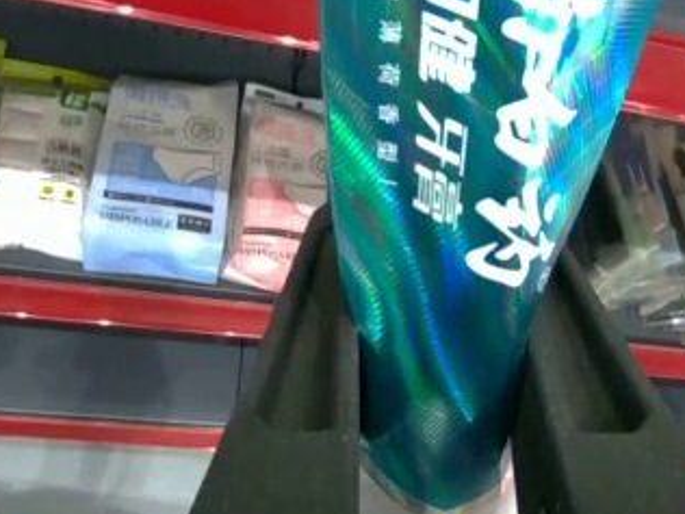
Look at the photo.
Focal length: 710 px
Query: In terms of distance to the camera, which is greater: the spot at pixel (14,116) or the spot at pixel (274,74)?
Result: The spot at pixel (274,74).
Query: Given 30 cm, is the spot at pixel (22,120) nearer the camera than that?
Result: No.
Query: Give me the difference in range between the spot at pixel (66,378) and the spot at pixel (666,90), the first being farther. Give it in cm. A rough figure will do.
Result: Around 64 cm.
